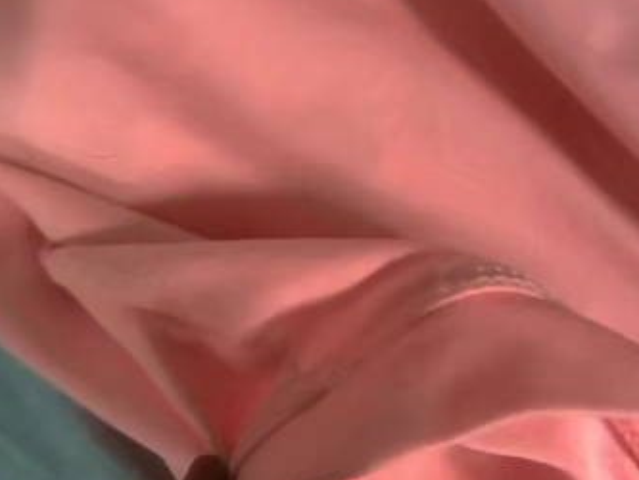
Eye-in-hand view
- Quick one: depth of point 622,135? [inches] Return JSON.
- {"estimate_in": 4.3}
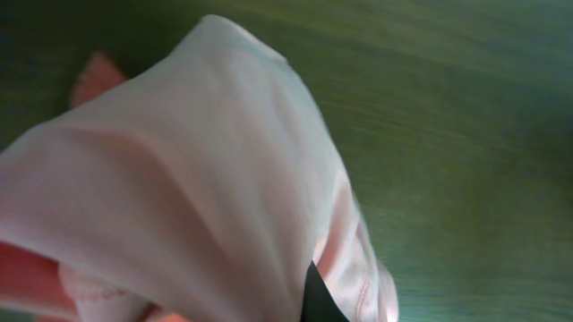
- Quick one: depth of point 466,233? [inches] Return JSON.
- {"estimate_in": 12.3}
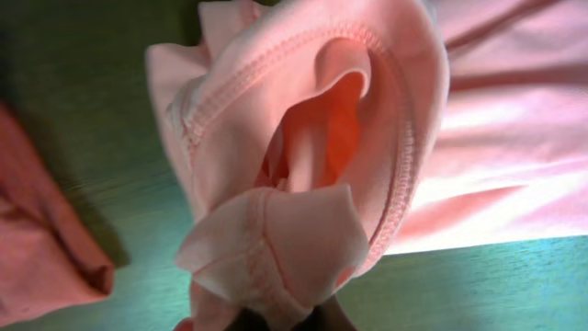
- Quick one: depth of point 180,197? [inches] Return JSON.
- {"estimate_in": 9.1}
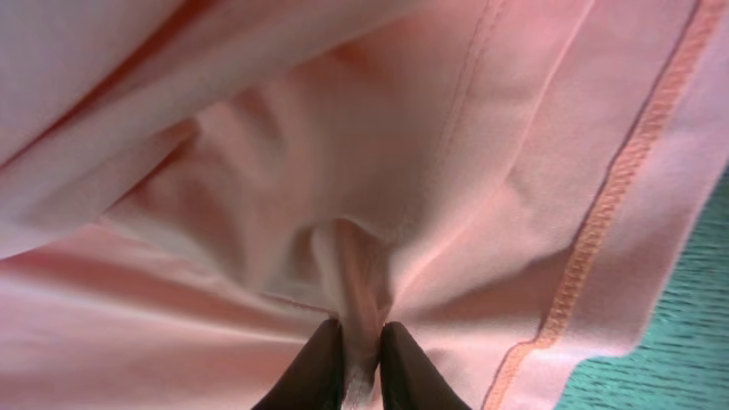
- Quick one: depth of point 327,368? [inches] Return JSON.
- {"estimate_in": 2.7}
